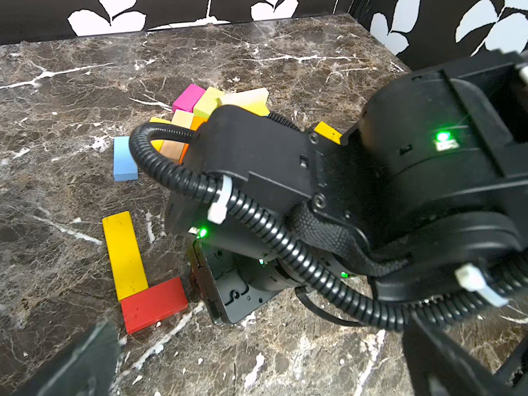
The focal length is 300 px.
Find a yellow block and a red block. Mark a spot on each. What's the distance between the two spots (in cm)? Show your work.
Yellow block: at (124, 252), depth ≈ 31.9 cm
Red block: at (150, 306), depth ≈ 29.4 cm
Difference in the image plane ≈ 5.7 cm
Depth difference = 31.9 − 29.4 = 2.5 cm
Straight-line distance = √(difference in the image plane² + depth difference²) = √(5.7² + 2.5²) = 6.2 cm
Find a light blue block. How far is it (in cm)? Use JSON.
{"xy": [127, 174], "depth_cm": 37.8}
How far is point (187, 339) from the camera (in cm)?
29.6
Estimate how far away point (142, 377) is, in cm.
27.1
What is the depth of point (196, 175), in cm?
12.2
